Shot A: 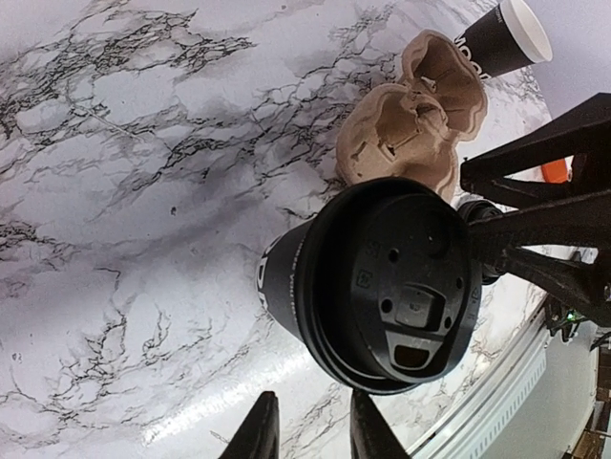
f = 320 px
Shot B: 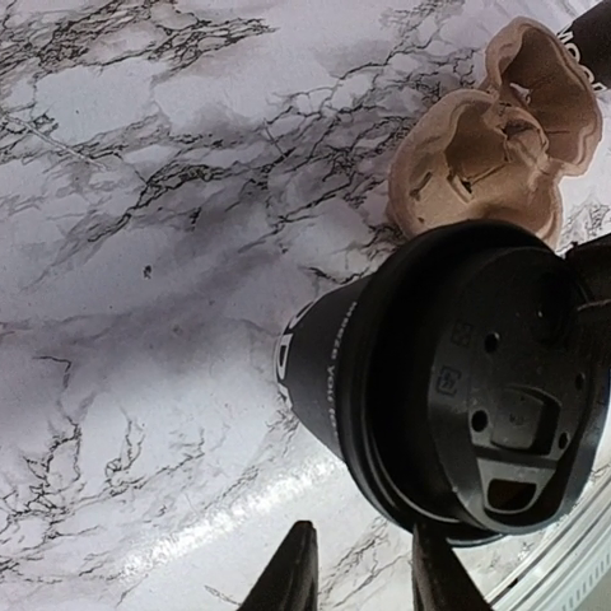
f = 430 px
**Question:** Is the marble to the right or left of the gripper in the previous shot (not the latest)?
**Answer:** Left.

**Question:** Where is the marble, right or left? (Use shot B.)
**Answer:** Left.

